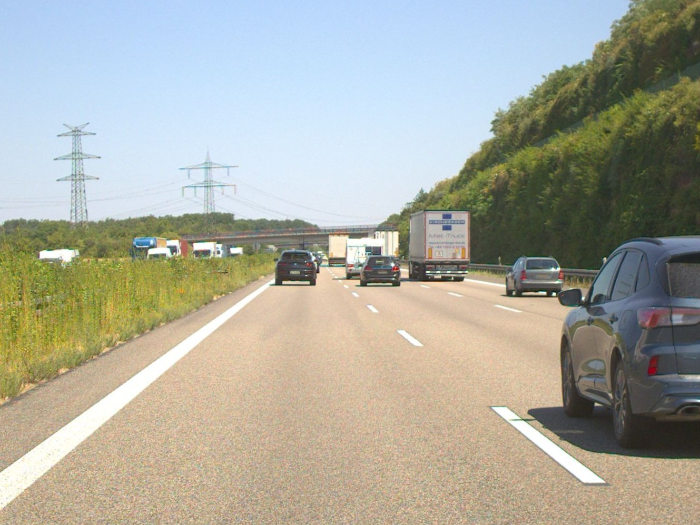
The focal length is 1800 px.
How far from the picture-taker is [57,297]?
3021 centimetres

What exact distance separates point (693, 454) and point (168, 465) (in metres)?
3.67

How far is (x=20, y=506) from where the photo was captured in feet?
35.3

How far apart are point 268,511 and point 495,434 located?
4.89 metres

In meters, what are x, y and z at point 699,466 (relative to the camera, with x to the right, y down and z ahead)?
(2.41, 1.40, 12.50)

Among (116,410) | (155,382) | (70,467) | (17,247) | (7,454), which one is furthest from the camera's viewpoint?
(17,247)

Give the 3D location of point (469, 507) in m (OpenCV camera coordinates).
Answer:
(0.72, 1.48, 10.95)

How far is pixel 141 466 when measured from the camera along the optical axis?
12.7 metres

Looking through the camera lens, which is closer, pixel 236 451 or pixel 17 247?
pixel 236 451

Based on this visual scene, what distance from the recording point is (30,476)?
12132 mm

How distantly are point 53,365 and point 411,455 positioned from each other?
26.8 feet

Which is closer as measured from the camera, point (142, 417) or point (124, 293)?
point (142, 417)

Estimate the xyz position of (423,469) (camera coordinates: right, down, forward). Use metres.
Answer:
(0.52, 1.46, 12.80)

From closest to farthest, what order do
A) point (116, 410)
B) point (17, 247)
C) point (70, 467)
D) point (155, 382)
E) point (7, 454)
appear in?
point (70, 467), point (7, 454), point (116, 410), point (155, 382), point (17, 247)

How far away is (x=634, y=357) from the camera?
45.9ft

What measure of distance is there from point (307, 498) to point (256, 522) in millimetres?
1104

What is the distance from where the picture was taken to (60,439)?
14.5 metres

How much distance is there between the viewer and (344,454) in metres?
13.8

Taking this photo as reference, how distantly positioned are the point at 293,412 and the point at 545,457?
14.3ft

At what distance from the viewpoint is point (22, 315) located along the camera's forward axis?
82.3 ft

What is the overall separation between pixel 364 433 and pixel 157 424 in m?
1.92

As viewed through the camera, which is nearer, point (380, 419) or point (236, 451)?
point (236, 451)

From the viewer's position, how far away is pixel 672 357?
40.5 ft
